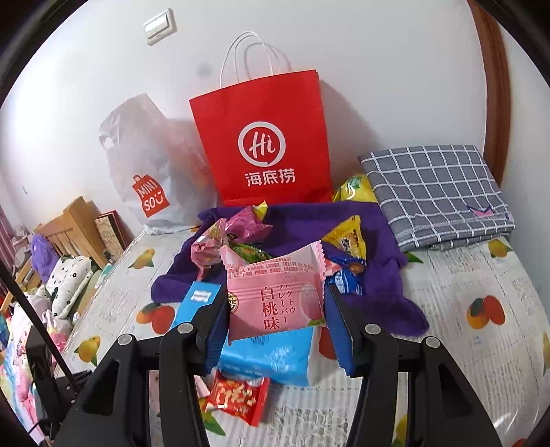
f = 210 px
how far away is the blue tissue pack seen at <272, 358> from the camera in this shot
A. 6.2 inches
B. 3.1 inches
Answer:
A. 6.2 inches
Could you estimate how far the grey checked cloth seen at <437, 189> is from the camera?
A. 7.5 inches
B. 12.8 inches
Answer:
B. 12.8 inches
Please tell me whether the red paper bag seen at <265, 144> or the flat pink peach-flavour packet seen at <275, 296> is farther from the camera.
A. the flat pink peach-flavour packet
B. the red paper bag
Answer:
B. the red paper bag
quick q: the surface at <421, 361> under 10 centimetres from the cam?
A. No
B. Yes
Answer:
B. Yes
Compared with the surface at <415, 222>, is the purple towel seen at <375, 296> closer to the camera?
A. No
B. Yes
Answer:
B. Yes
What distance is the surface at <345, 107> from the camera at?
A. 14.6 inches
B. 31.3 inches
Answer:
A. 14.6 inches
